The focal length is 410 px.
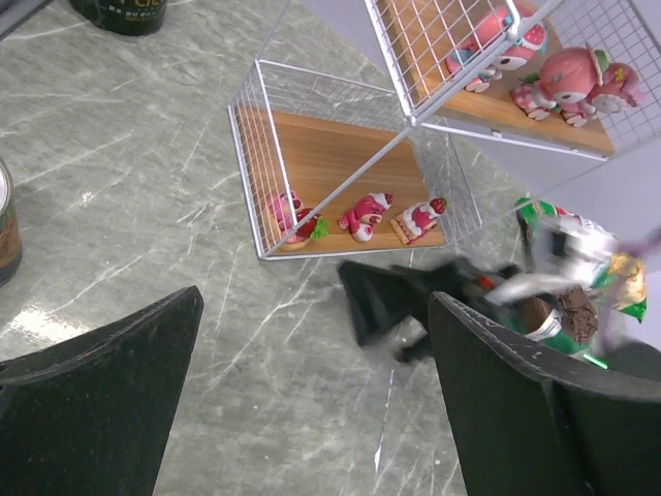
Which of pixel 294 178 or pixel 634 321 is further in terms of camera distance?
pixel 634 321

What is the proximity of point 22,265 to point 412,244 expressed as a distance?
1.417ft

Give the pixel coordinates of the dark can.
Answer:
(116,11)

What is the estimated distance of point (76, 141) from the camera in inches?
14.71

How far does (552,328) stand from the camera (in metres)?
0.493

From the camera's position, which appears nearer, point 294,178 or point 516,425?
point 516,425

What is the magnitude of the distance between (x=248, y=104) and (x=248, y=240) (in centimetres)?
17.7

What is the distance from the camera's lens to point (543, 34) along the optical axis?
0.256m

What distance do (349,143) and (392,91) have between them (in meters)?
0.194

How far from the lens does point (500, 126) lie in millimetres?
300

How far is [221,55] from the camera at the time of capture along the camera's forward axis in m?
0.510

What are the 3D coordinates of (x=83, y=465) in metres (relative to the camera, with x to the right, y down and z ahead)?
(-0.049, 0.043, 0.080)

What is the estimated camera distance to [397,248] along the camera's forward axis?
1.784 ft

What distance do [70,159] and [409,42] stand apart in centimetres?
31.1

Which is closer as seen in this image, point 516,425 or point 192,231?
point 516,425

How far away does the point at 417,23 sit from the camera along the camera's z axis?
0.268 metres

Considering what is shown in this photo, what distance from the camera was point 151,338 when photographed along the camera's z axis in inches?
4.29

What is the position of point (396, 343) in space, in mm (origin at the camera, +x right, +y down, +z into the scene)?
(82, 113, 493)
